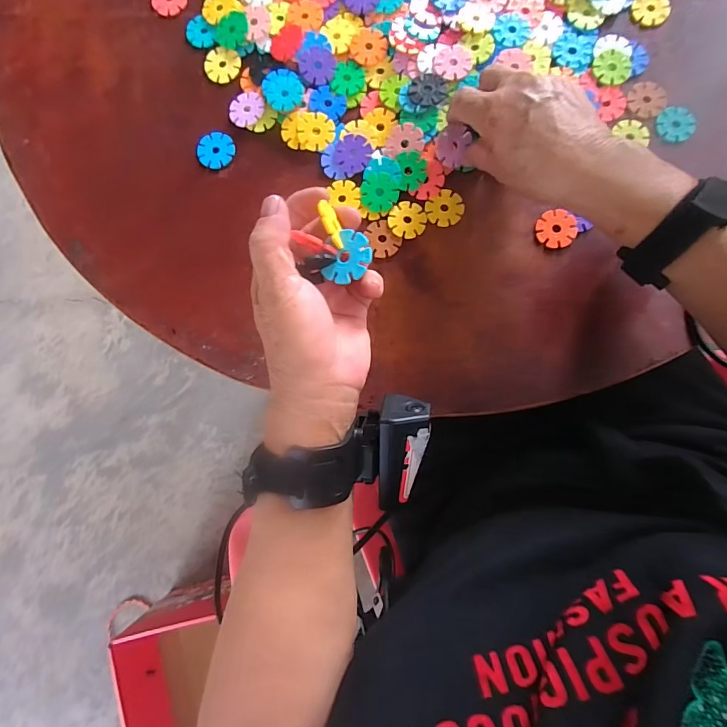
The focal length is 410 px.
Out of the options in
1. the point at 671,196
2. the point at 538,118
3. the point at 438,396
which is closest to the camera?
the point at 671,196

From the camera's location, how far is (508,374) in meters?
0.322

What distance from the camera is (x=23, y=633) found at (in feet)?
2.718

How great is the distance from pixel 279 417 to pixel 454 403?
0.152m

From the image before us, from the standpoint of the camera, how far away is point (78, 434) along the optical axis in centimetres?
87.0

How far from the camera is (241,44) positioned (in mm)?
357

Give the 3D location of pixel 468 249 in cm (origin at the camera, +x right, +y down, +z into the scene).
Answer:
(8.7, -9.4, 33.6)

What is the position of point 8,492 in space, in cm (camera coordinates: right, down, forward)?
(-75.0, 27.3, 86.0)

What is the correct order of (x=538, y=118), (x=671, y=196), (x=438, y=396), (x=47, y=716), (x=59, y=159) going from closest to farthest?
(x=671, y=196) < (x=538, y=118) < (x=438, y=396) < (x=59, y=159) < (x=47, y=716)

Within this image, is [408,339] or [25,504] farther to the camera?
[25,504]

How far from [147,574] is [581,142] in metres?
0.998

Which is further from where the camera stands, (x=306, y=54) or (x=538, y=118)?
(x=306, y=54)

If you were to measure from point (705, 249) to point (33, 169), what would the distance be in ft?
1.681

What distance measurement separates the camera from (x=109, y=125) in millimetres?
361

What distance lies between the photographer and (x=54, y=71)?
0.368 metres

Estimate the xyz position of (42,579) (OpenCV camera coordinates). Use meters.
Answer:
(-0.664, 0.446, 0.843)

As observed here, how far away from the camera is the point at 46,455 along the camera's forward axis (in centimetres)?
86.7

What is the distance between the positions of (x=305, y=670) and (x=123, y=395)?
2.712 ft

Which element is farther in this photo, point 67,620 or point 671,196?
point 67,620

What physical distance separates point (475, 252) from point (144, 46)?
0.350 metres

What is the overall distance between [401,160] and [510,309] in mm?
154

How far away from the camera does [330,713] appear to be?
22.0 cm

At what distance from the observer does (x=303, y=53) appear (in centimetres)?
34.8
